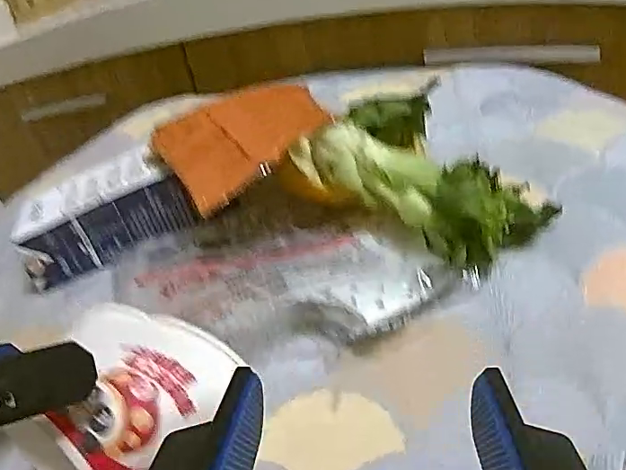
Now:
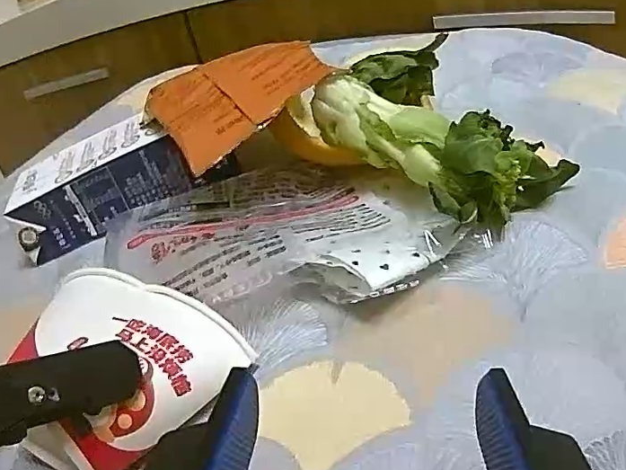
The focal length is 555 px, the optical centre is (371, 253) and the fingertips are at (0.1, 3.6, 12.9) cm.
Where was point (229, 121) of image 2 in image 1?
[232, 161]
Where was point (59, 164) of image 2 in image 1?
[65, 196]
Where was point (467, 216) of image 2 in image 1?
[456, 255]
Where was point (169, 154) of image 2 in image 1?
[172, 189]
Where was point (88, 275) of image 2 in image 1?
[98, 309]
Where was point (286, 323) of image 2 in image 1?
[287, 355]
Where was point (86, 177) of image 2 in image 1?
[92, 210]
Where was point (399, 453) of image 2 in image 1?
out of view
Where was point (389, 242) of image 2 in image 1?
[384, 280]
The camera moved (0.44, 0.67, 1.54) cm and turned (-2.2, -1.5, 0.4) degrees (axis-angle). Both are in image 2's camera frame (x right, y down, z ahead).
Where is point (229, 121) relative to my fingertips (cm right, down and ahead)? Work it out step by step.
Match in image 1: (232, 161)
Lens distortion: too large to triangulate
Depth ≈ 23.1 cm
Right of the camera ≈ -6.2 cm
Down from the camera ≈ -5.7 cm
From the fingertips = (right, down, depth) - fingertips = (-6.2, -5.7, 23.1) - (0.1, 3.6, 12.9) = (-6.3, -9.3, 10.2) cm
Would the fingertips close on that exact spot? no
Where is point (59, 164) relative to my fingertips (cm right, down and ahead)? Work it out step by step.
Match in image 1: (65, 196)
Lens distortion: too large to triangulate
Depth ≈ 28.0 cm
Right of the camera ≈ -17.9 cm
Down from the camera ≈ -5.1 cm
From the fingertips = (right, down, depth) - fingertips = (-17.9, -5.1, 28.0) - (0.1, 3.6, 12.9) = (-18.0, -8.7, 15.1) cm
Would the fingertips close on that exact spot? no
